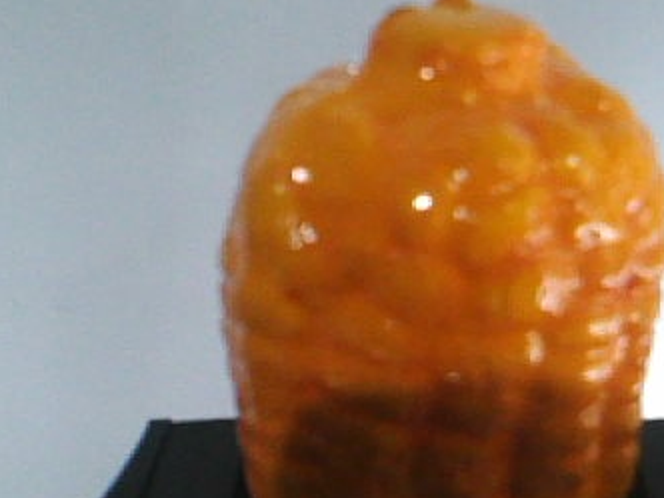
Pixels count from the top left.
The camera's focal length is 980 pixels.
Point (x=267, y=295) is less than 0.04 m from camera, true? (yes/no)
No
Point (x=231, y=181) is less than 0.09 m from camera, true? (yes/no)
No
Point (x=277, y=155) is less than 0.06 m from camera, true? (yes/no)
No
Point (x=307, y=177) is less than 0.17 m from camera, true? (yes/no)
Yes
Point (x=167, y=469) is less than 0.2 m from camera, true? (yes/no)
Yes
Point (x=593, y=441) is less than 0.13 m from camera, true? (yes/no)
Yes
